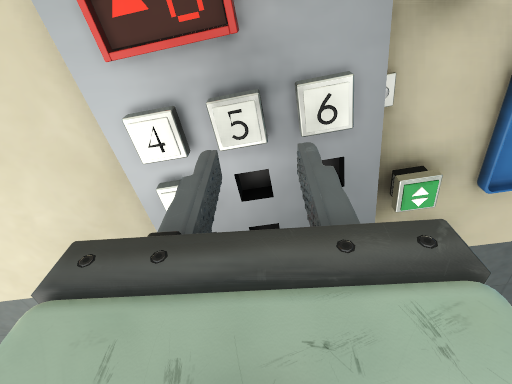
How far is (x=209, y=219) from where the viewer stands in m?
0.13

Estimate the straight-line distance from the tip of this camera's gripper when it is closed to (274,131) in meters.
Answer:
0.03

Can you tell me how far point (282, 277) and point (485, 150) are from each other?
257 mm

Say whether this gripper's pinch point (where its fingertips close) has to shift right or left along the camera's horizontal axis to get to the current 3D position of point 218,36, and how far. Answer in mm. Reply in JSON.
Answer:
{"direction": "left", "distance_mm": 21}

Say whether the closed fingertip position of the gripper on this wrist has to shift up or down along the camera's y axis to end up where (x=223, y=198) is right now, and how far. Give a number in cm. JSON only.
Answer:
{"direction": "down", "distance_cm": 2.4}

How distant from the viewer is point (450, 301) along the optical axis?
0.06 metres

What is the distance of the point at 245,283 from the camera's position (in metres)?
0.06

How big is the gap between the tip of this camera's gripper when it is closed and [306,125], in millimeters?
39

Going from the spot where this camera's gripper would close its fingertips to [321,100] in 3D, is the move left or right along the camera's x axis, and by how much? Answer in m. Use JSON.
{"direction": "right", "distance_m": 0.038}

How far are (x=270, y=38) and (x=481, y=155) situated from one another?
21.0 centimetres

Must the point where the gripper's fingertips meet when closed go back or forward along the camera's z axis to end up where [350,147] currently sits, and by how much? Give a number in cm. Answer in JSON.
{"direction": "forward", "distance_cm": 2.8}

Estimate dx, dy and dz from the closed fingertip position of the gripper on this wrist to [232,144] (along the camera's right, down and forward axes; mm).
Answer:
(-17, -13, 15)

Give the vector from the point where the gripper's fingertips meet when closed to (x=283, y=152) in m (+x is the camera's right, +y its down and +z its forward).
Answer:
(0.018, -0.010, 0.031)

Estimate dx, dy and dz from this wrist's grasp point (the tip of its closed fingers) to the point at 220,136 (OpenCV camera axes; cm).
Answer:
(-2.5, -1.7, 1.2)

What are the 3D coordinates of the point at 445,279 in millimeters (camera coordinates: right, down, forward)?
(44, 20, 62)

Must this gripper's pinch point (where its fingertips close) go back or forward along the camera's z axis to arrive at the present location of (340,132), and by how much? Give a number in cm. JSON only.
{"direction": "forward", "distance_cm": 2.2}

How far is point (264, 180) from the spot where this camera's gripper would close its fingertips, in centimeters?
6.6

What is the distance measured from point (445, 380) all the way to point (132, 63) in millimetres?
191

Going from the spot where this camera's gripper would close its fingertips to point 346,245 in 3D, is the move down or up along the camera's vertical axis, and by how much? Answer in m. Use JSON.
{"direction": "down", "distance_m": 0.033}

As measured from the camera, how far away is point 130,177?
0.21 m
